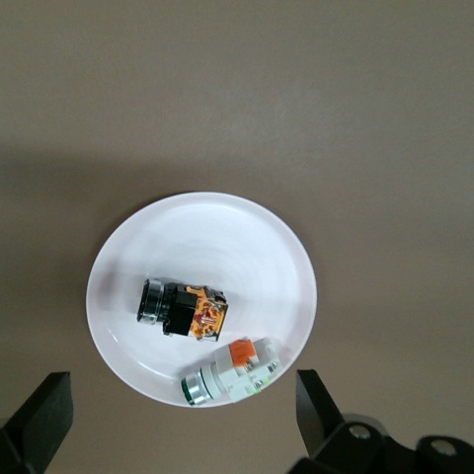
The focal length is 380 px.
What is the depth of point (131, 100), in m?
0.284
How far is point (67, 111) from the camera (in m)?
0.282
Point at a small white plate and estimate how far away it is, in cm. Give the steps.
Pixel: (218, 241)
Endpoints: (90, 332), (308, 257)
Apparent span = √((308 − 90)² + (332 − 257)²) = 231 px
True span ≈ 18.4 cm
Distance from the camera = focal length × true span ÷ apparent span = 380 × 18.4 ÷ 231 = 30.3 cm
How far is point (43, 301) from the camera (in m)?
0.313
